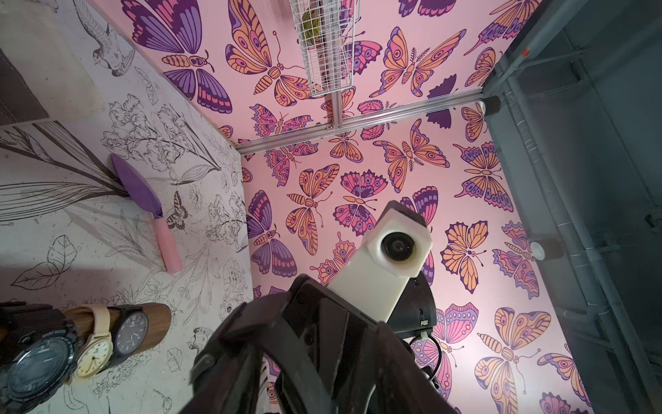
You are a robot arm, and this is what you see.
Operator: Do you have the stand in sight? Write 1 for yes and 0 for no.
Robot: 1
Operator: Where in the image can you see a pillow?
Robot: Not in frame.
